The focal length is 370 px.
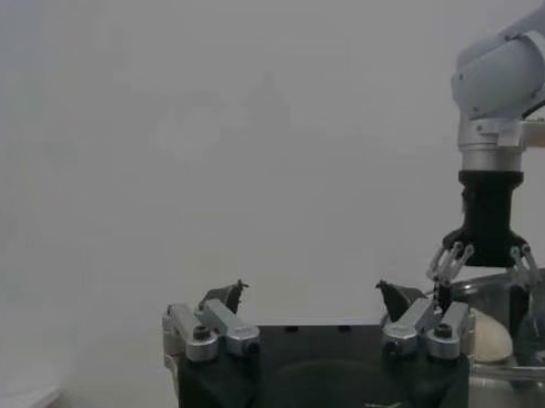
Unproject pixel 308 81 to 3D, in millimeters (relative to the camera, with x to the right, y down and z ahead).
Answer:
(62, -210, 624)

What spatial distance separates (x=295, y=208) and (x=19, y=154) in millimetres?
487

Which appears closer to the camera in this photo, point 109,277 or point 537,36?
point 537,36

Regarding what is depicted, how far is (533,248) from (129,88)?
0.758m

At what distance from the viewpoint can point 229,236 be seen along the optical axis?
2.108ft

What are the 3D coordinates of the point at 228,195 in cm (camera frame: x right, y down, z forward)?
(-7.6, -1.4, 63.9)

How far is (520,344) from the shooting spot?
40.3 centimetres

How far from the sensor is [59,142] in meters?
0.647

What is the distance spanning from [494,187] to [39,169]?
0.697 m

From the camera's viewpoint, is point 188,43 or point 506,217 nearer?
point 506,217

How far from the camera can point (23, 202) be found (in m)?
0.655

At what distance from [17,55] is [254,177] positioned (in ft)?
1.488

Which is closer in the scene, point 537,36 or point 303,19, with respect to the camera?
point 537,36

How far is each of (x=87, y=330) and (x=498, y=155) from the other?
2.279 ft

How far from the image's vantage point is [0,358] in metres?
0.672

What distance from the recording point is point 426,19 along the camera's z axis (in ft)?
2.008

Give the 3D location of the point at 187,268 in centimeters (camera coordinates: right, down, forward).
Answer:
(-14.9, 11.4, 64.9)

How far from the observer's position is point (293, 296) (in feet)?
2.106

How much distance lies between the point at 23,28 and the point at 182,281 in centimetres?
50.7

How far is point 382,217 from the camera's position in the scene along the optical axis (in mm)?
627

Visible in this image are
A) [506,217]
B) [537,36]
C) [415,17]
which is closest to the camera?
[537,36]

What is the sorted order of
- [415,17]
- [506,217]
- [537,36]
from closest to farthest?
[537,36], [506,217], [415,17]

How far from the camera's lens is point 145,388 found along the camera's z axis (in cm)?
66.2
